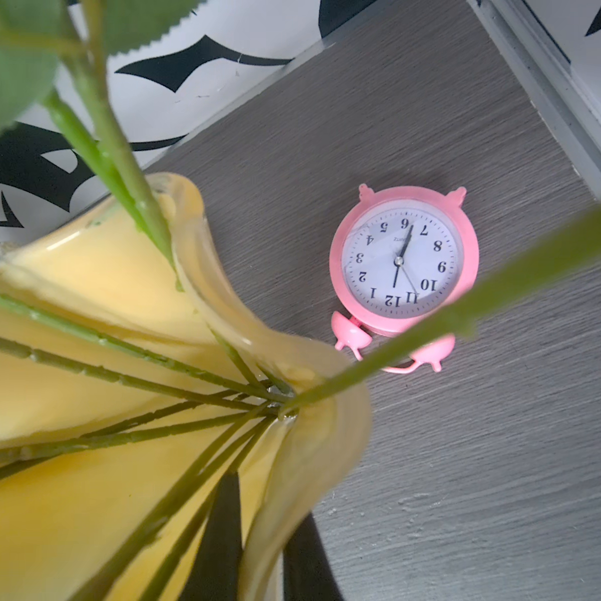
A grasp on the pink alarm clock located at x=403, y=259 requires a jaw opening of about 103 millimeters.
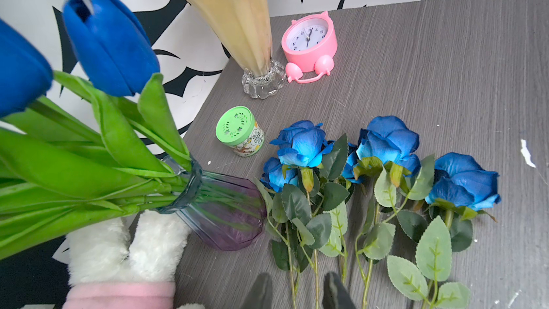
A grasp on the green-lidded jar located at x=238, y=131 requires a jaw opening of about 83 millimeters.
